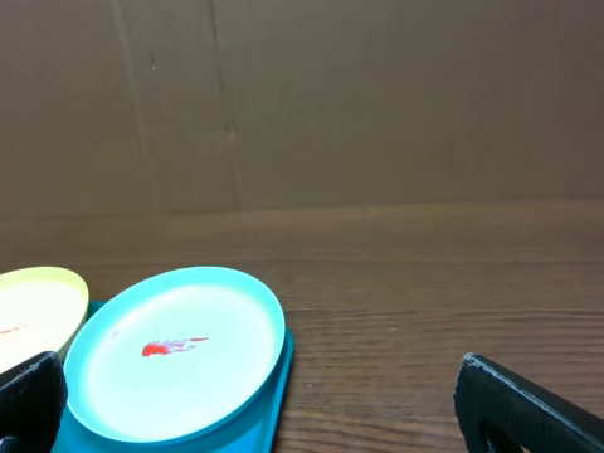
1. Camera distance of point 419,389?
0.31 metres
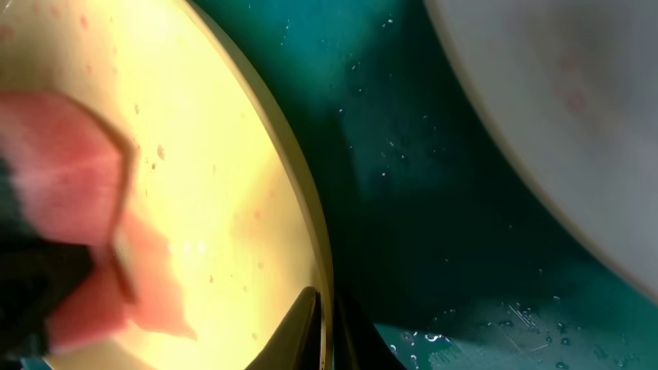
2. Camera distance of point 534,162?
0.07 metres
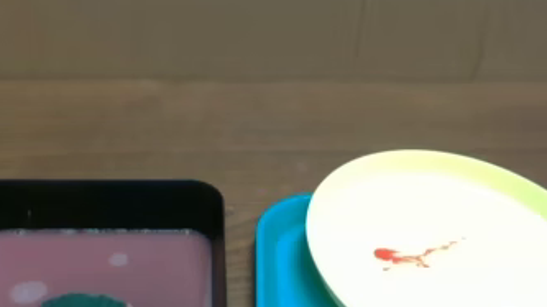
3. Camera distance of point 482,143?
0.52 metres
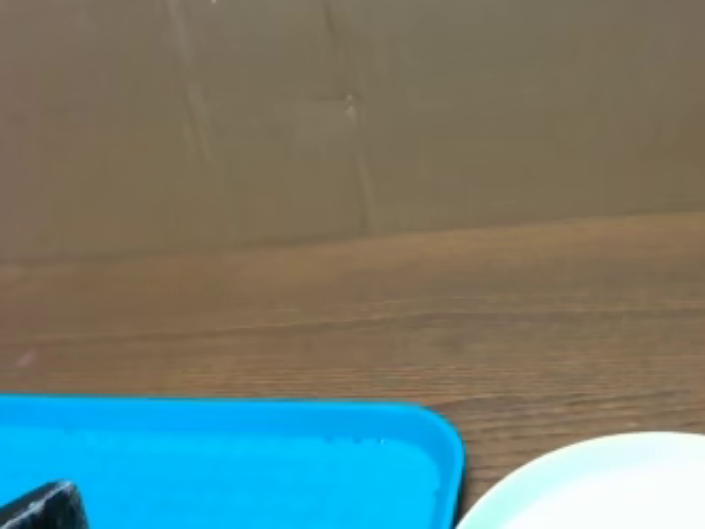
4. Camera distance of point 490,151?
0.59 metres
